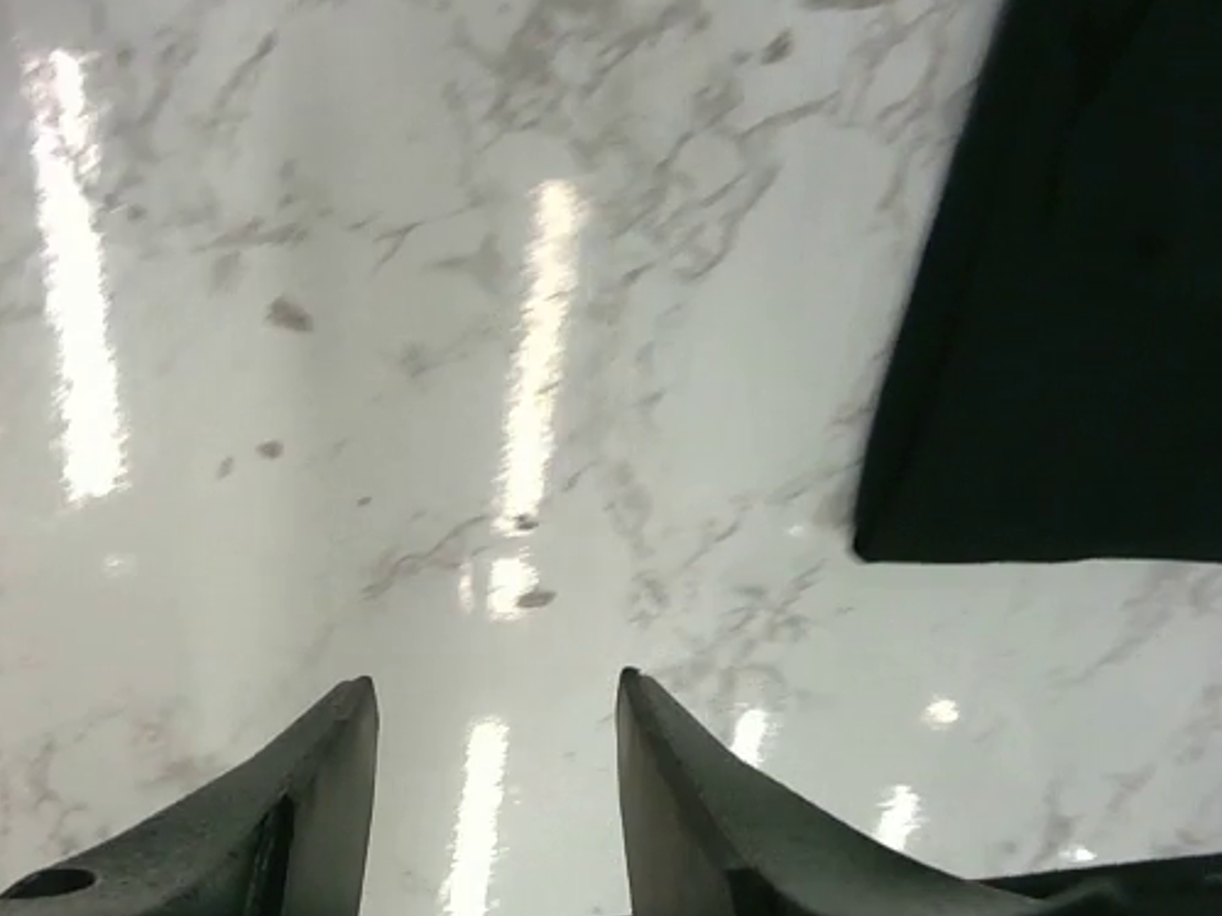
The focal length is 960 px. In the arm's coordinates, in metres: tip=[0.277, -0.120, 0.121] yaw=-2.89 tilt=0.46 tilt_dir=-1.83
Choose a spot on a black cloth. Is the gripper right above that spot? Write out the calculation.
Black cloth: at (1073, 410)
Going straight down, the gripper lands at: (395, 454)
Gap right in the picture ≈ 0.196 m
Gap up in the picture ≈ -0.001 m
Picture right, in the arm's axes = (cos(yaw), sin(yaw)) = (cos(-2.89), sin(-2.89)) = (-0.969, -0.249)
Picture up, in the arm's axes = (-sin(yaw), cos(yaw)) = (0.249, -0.969)
Move = gap right · picture right + gap up · picture up = 0.196 · (-0.969, -0.249) + (-0.001) · (0.249, -0.969) = (-0.190, -0.048) m
Goal = tip + move = (0.277, -0.120) + (-0.190, -0.048) = (0.087, -0.168) m
Length of the move = √((-0.190)² + (-0.048)²) = 0.196 m
Lined up (within 0.02 m)? 0.196 ≥ 0.02, so no
